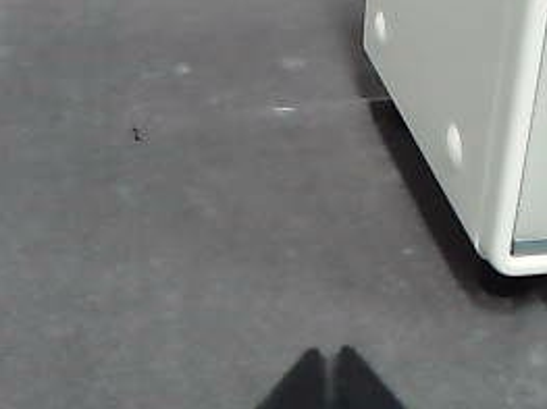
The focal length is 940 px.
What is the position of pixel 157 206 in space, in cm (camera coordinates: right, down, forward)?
(-5.2, 0.1, 43.0)

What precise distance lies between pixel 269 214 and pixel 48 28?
0.884 ft

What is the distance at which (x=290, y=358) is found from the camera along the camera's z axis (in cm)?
34.2

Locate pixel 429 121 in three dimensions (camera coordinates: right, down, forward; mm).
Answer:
(65, -35, 391)

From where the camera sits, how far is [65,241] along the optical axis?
0.41 metres

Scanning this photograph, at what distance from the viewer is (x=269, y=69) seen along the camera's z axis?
22.12 inches

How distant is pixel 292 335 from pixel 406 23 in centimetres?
15.5

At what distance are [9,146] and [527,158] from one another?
27.2 centimetres

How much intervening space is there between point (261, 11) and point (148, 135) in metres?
0.20

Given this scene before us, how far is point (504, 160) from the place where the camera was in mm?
316

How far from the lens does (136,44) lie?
59.5cm

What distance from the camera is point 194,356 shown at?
344 millimetres

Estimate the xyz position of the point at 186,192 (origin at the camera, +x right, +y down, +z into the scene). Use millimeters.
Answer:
(-40, -6, 441)

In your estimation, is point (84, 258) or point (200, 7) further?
point (200, 7)

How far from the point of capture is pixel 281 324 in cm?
35.9

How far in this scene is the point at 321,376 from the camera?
0.363 feet

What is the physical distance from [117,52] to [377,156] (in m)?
0.20

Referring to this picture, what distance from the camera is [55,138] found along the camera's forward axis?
0.49 m

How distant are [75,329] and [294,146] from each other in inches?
6.59
